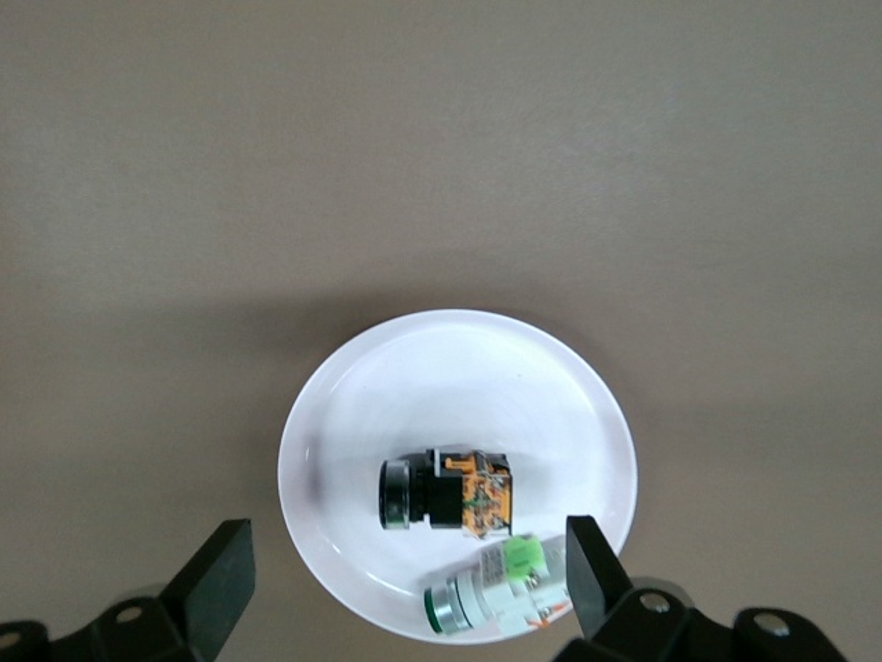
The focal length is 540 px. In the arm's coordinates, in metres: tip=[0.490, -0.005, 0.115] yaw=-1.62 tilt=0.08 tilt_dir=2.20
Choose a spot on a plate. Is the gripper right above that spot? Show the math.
Plate: pixel (448, 379)
Where the gripper would land: (435, 408)
Error right in the picture ≈ 0.007 m
Error up in the picture ≈ 0.015 m
Picture right, in the arm's axes = (cos(yaw), sin(yaw)) = (cos(-1.62), sin(-1.62)) = (-0.049, -0.999)
Picture up, in the arm's axes = (-sin(yaw), cos(yaw)) = (0.999, -0.049)
Move = error right × picture right + error up × picture up = 0.007 × (-0.049, -0.999) + 0.015 × (0.999, -0.049) = (0.015, -0.008) m
Target = tip + move = (0.490, -0.005) + (0.015, -0.008) = (0.505, -0.013) m
Length of the move = √(0.015² + (-0.008)²) = 0.017 m
Lined up (within 0.02 m)? 0.017 < 0.02, so yes
